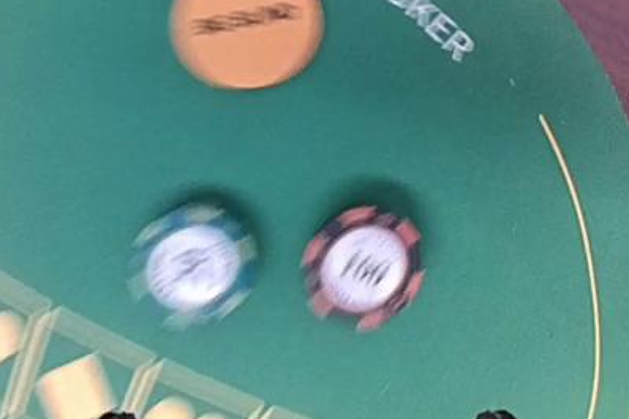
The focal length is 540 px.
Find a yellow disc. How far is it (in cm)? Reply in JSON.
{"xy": [245, 18], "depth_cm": 18.8}
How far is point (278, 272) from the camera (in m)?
0.19
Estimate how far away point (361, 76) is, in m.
0.19
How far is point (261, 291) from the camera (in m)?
0.19
